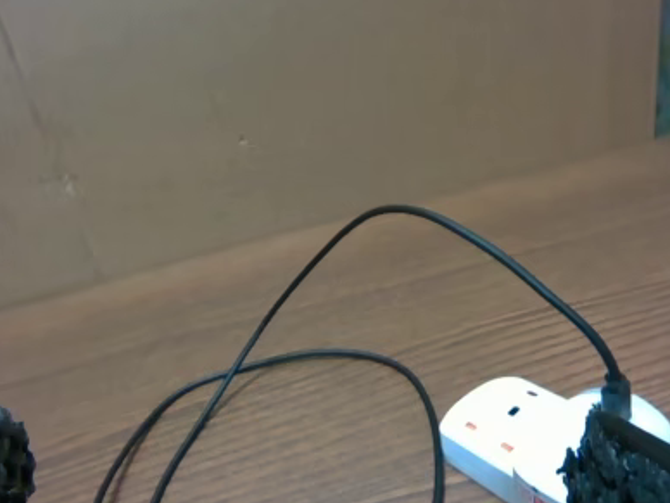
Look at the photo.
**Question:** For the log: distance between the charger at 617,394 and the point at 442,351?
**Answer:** 6.3 inches.

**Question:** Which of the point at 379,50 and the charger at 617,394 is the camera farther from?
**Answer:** The point at 379,50.

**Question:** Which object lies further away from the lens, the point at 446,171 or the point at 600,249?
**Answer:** The point at 446,171.

